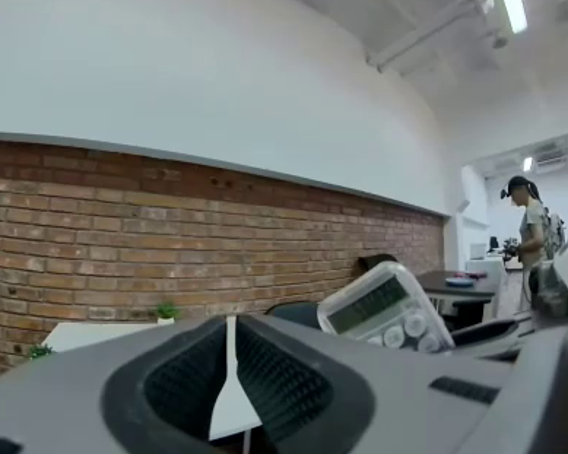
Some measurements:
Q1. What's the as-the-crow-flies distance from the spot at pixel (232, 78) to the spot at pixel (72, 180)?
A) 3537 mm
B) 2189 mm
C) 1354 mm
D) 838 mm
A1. D

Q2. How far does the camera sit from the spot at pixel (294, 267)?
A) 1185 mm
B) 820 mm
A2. A

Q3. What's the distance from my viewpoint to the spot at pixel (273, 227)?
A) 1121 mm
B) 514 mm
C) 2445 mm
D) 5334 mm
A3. A

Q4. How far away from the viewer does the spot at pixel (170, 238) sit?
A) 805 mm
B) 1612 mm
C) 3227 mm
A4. A

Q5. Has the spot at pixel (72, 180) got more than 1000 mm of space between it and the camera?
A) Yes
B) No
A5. B

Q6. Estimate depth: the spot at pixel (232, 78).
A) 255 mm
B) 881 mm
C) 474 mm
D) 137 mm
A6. B

